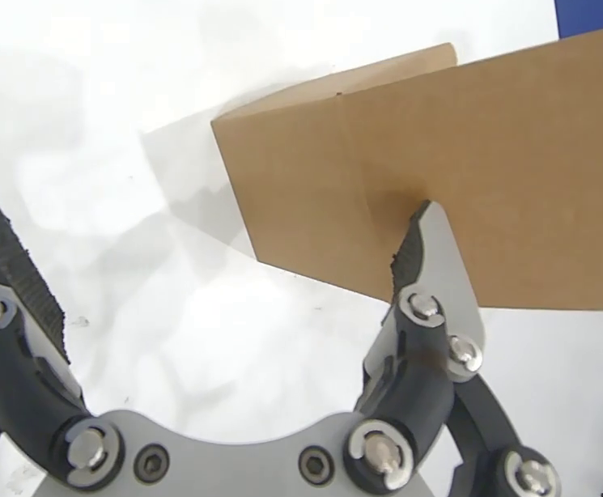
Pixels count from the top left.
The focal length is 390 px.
Prompt: Out of the spot at pixel (x=281, y=6) and the carton seen at (x=497, y=195), which is closer in?
Response: The carton seen at (x=497, y=195).

Prompt: Please tell me whether the spot at pixel (x=167, y=318) or the spot at pixel (x=44, y=269) is farther from the camera.
Response: The spot at pixel (x=167, y=318).

Prompt: How far apart are the carton seen at (x=497, y=195) and the spot at pixel (x=469, y=377) in real space, point to point? I need it in inches. Round it.
Response: 2 inches.

Prompt: How far is the spot at pixel (x=60, y=220) from where the picture was taken? I need it in inches. Round it.
Response: 6 inches.

Prompt: farther from camera: the spot at pixel (x=493, y=294) than the spot at pixel (x=471, y=42)?
Response: Nope.

